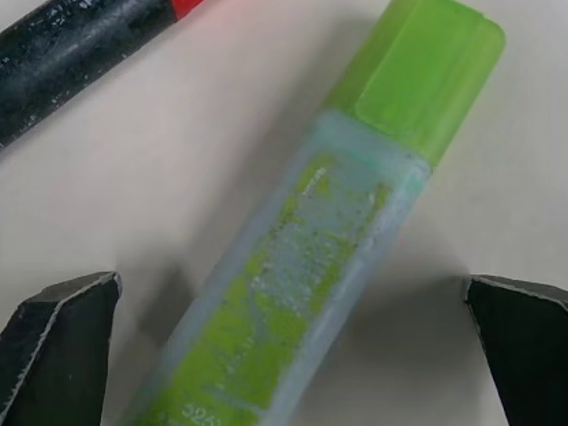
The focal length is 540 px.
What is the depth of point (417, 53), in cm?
9.7
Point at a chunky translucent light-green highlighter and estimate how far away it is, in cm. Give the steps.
Position in the image: (294, 253)
Endpoints: (244, 225), (361, 294)
Size in pixels = √((361 - 244)² + (294 - 225)²) = 136 px
True size ≈ 2.3 cm
Distance from the camera = focal length × true size / size in pixels = 540 × 2.3 / 136 = 9.1 cm
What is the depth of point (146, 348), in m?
0.104
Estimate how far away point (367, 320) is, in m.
0.103
